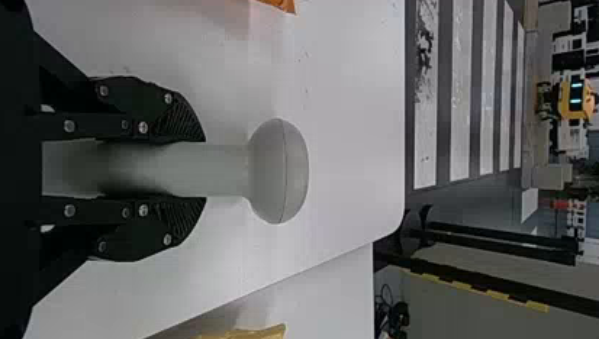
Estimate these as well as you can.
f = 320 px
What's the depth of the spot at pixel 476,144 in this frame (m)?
3.256 m

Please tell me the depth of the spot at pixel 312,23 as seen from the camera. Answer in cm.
31.4 cm

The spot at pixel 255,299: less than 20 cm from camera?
no

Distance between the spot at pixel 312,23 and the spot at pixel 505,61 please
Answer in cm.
480.2 cm

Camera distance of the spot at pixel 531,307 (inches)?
64.1 in

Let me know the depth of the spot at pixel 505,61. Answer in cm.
406.5 cm

